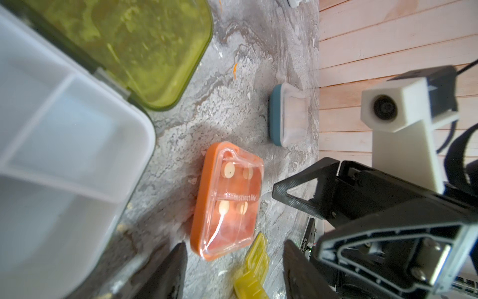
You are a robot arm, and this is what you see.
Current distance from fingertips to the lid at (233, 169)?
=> Around 4.4 centimeters, I'd say.
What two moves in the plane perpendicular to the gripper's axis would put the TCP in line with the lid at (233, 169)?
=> It's 0.1 centimeters to the left and 2.7 centimeters up.
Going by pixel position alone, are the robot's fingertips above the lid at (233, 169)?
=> No.
